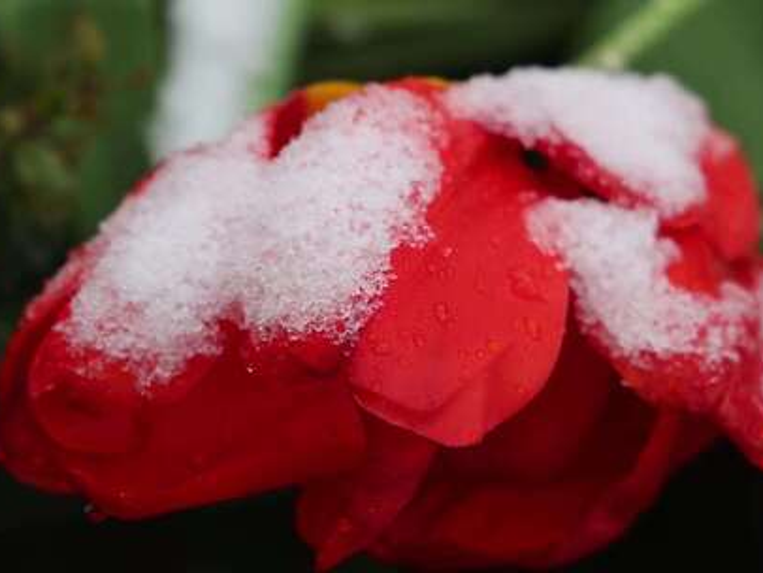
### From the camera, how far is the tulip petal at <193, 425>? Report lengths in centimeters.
16 centimeters

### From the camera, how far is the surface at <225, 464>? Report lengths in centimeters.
16 centimeters

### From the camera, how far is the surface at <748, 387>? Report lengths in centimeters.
17 centimeters

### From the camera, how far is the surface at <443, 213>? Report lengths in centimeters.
16 centimeters

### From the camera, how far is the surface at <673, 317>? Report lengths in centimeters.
17 centimeters

